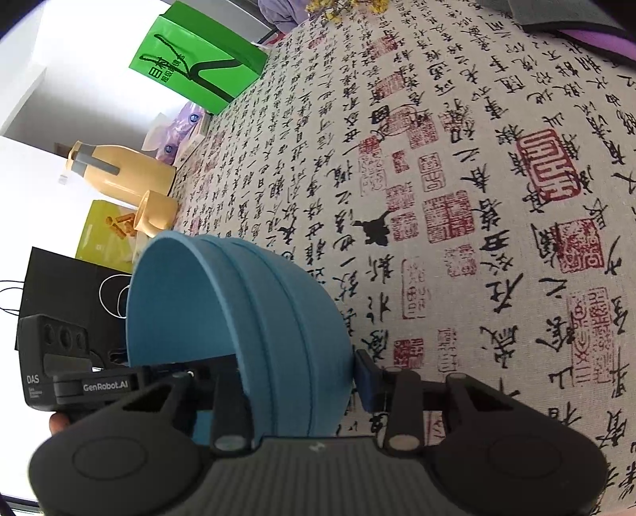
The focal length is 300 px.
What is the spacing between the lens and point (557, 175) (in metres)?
0.13

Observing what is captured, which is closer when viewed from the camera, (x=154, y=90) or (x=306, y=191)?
(x=306, y=191)

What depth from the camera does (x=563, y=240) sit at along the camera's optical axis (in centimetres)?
12.7

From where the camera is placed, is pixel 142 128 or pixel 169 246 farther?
pixel 142 128

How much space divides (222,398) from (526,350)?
0.504ft

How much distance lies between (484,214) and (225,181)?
15.32 inches

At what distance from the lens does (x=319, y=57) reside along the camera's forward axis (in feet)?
1.16

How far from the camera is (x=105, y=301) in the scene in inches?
22.34

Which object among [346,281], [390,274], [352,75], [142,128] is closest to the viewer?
[390,274]

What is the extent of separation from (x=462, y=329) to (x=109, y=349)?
70.9cm

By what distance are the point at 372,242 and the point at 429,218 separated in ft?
0.16

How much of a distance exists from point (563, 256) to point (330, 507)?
173 millimetres

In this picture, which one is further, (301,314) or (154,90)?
(154,90)

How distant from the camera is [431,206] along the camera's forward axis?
0.634ft

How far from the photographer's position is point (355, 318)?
0.710ft

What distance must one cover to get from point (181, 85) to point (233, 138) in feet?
0.80

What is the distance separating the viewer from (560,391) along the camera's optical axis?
0.11m

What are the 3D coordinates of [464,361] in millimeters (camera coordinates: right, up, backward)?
(86, -44, -157)

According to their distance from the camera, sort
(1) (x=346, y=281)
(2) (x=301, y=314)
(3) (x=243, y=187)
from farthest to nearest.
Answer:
(3) (x=243, y=187), (1) (x=346, y=281), (2) (x=301, y=314)

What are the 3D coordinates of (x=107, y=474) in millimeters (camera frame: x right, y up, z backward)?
(-40, -35, -36)

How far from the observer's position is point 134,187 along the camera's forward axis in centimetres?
61.4

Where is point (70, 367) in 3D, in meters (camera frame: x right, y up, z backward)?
(-0.229, -0.074, -0.192)

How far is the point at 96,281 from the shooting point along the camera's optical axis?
1.862 feet
